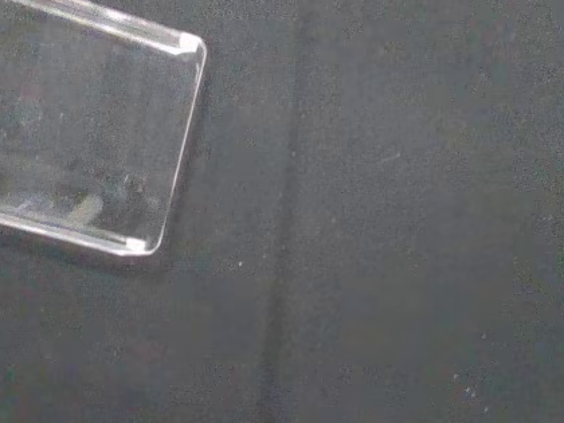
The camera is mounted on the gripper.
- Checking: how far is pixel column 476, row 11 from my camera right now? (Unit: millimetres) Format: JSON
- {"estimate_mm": 402}
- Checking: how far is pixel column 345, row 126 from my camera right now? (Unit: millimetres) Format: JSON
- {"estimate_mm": 359}
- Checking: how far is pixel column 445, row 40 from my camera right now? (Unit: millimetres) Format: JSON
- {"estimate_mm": 391}
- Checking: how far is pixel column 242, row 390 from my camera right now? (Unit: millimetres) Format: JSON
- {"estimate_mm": 311}
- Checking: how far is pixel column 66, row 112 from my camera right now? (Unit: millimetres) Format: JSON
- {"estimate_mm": 318}
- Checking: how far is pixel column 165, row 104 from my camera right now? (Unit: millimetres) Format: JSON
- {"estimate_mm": 333}
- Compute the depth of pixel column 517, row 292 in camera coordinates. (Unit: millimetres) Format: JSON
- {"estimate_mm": 362}
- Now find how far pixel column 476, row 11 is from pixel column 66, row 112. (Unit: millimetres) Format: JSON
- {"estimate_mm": 207}
